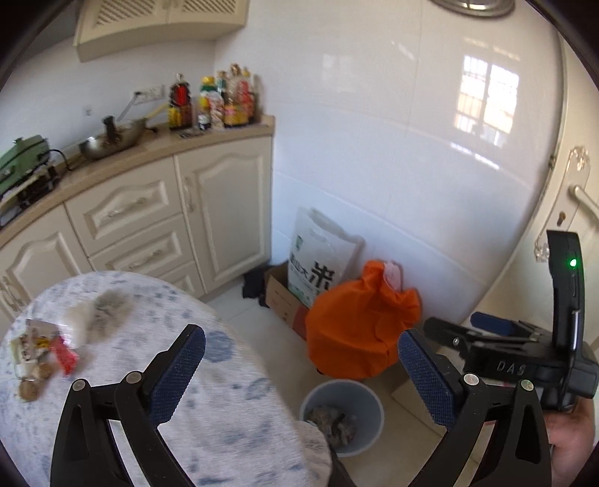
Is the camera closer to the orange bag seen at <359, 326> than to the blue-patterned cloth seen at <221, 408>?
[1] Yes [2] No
2
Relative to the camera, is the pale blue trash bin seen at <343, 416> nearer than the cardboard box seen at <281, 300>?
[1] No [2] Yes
2
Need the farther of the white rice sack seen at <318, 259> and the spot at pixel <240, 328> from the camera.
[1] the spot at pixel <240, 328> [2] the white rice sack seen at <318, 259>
1
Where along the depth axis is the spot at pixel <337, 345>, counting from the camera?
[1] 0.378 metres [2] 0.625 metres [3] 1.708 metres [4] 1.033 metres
2
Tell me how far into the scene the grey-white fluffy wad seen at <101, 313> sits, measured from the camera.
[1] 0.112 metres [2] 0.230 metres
2
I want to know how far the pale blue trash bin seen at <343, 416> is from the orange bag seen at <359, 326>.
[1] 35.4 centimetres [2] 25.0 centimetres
1
